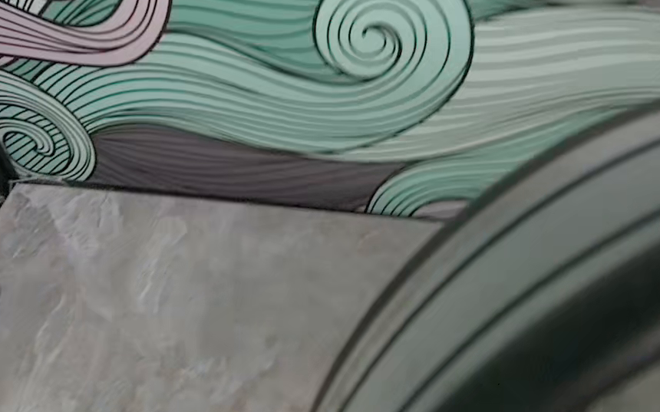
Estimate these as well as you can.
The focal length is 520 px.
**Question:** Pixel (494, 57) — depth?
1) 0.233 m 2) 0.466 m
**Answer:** 2

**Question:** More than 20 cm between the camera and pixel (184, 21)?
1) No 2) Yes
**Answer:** 2

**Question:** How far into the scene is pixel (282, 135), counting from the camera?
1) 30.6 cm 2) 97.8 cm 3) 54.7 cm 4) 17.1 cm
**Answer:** 3

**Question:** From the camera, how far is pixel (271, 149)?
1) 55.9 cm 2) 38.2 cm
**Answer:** 1

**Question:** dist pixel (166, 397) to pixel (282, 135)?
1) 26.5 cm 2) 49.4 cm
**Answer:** 1

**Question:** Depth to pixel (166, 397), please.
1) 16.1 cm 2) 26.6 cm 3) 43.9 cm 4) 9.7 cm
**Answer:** 3

